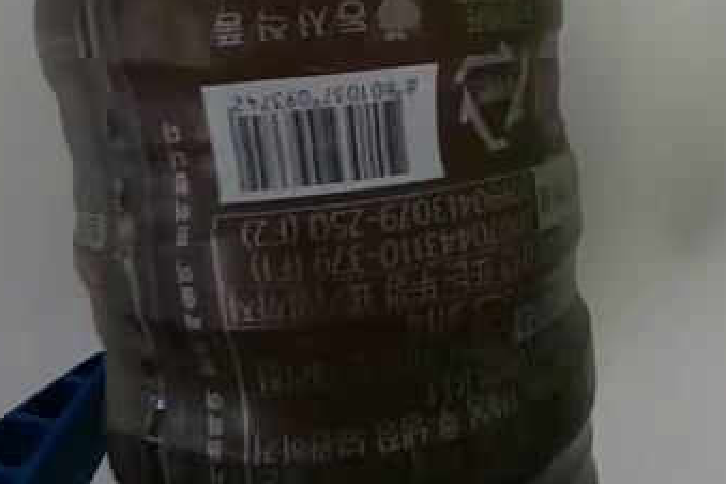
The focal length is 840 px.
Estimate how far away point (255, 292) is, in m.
0.088
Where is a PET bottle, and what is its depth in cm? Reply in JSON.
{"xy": [345, 363], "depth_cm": 8.9}
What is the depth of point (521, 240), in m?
0.096
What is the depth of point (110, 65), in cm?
8.9
